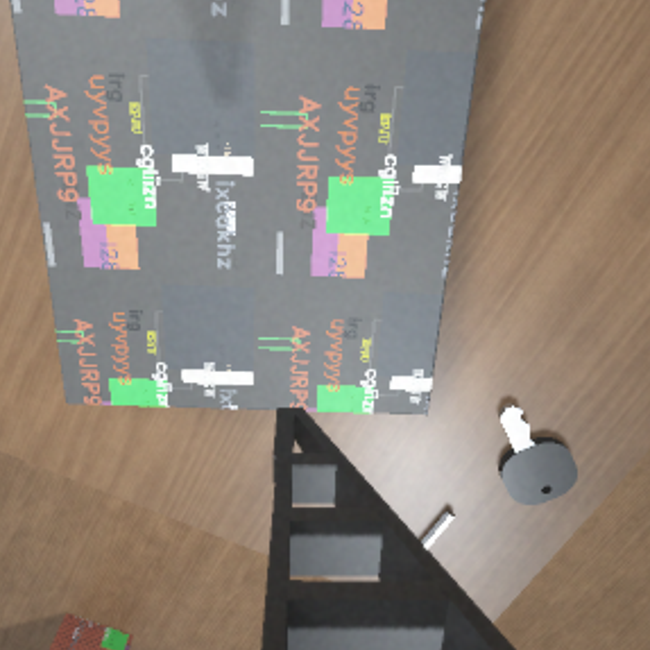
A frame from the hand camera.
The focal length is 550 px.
Question: I need the actual distance from the box at (245, 10) to the key at (533, 463), not the on-screen one. Roughly is fine.
Answer: About 0.18 metres.

Question: Of point (372, 89) and point (503, 121), which has the smaller depth?
Answer: Point (372, 89).

Question: distance from camera to the box at (245, 10)? Roughly is fine.
Answer: About 0.13 metres.

Question: Which has the larger distance to the camera, point (576, 599) or the key at (533, 463)?
Answer: Point (576, 599).

Question: Looking at this photo, is point (195, 596) farther from the camera than point (411, 123)?
Answer: Yes.

Question: What's the depth of point (134, 610) in this frame? Roughly is fine.
Answer: About 1.46 metres.

